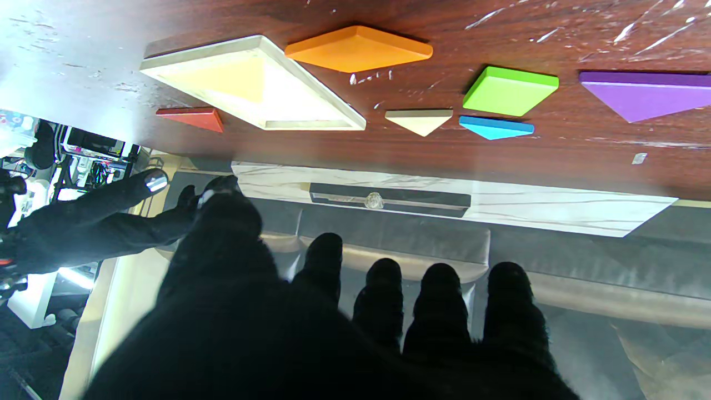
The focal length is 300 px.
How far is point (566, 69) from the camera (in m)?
0.187
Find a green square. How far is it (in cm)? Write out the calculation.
Location: (507, 90)
Edge pixels: (472, 86), (545, 97)
Apparent size = sqrt((545 - 472)^2 + (97 - 86)^2) = 74 px
Actual size: about 5.0 cm
Distance = focal length * actual size / apparent size = 300 * 5.0 / 74 = 20.3 cm
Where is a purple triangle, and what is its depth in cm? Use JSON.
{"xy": [642, 95], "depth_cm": 18.9}
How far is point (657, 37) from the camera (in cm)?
14.8
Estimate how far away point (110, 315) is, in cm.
93.1
